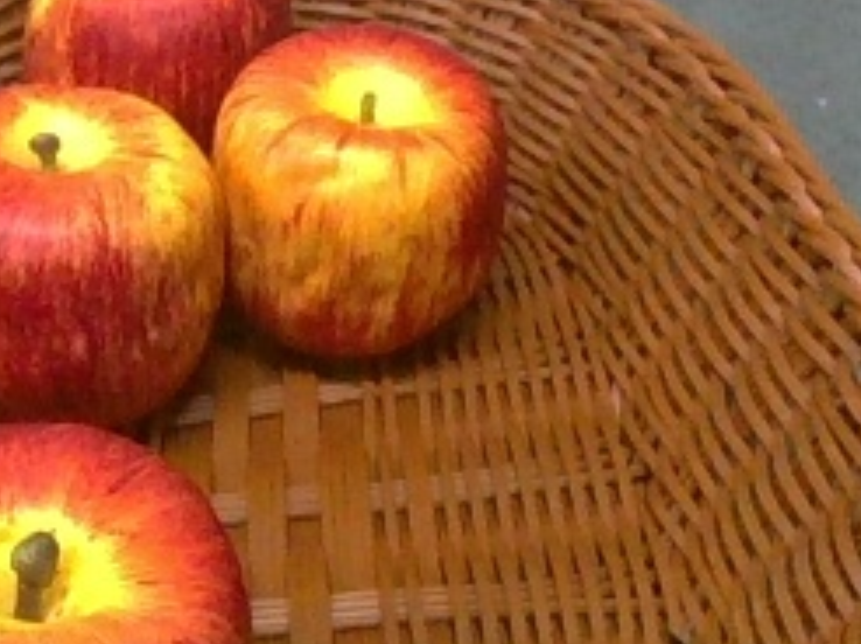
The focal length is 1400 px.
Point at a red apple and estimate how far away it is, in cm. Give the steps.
Position in the image: (362, 134)
Edge pixels: (360, 26), (360, 355)
Span in the image = 355 - 26 = 329 px
True span ≈ 7.5 cm
Depth = focal length · true span / span in the image = 1400 · 7.5 / 329 = 31.9 cm
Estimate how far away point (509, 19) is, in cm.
38.6
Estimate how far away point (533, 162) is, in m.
0.375
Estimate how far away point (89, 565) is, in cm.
19.2
